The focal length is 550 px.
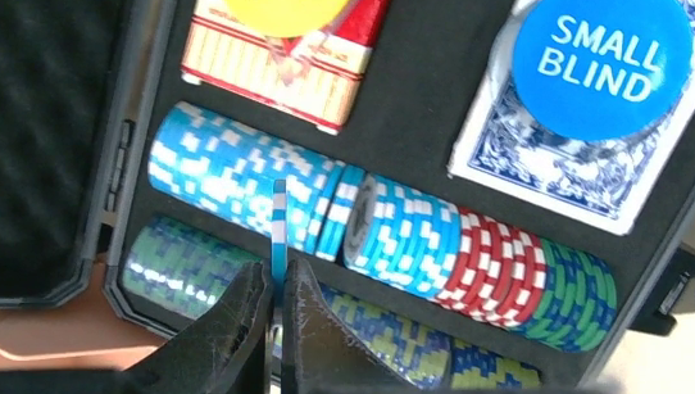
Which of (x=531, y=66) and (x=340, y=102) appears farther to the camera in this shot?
(x=340, y=102)

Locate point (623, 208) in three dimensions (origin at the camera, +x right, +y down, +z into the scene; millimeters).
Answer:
(94, 4, 195)

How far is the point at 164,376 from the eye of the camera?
72 millimetres

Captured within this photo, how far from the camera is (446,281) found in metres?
0.203

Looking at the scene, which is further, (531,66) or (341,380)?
(531,66)

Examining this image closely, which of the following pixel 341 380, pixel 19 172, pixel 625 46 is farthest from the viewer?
pixel 19 172

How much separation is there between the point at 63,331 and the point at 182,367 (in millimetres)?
199

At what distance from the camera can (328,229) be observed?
0.203 metres

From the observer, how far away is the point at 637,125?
0.172 metres

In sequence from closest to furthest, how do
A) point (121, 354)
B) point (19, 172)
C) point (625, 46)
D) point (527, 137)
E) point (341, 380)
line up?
point (341, 380)
point (625, 46)
point (527, 137)
point (19, 172)
point (121, 354)

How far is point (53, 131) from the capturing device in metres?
0.225

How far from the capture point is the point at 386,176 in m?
0.211

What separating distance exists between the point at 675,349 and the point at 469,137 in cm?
16.0

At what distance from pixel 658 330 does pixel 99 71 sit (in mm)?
241

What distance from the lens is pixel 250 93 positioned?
202 mm

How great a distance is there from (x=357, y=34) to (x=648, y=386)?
22.0 cm

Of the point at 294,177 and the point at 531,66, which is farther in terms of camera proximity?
the point at 294,177

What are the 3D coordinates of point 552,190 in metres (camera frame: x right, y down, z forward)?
(0.071, -0.002, 0.197)

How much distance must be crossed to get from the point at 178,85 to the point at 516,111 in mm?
127

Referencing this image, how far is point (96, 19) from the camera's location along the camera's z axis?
0.696 ft

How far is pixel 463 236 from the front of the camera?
7.95 inches

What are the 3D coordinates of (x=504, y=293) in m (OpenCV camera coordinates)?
(0.056, 0.034, 0.202)

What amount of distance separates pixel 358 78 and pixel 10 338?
18.3cm
